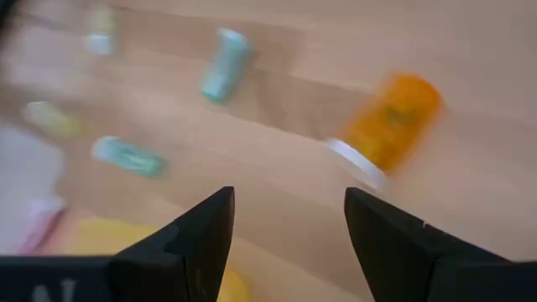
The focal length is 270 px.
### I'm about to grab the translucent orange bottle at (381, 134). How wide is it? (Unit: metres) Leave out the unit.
0.040

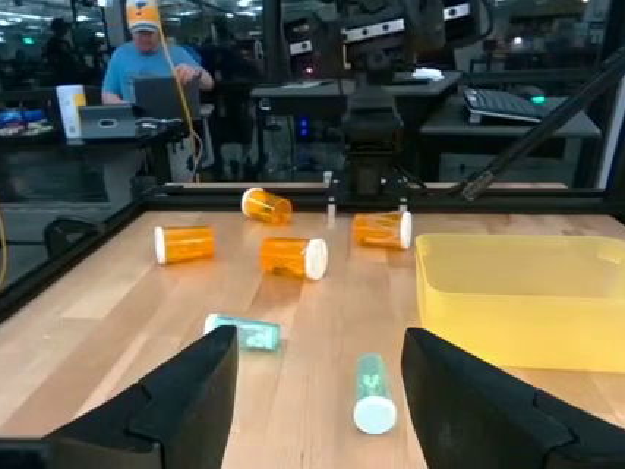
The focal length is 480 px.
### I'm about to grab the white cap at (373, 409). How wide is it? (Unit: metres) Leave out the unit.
0.028

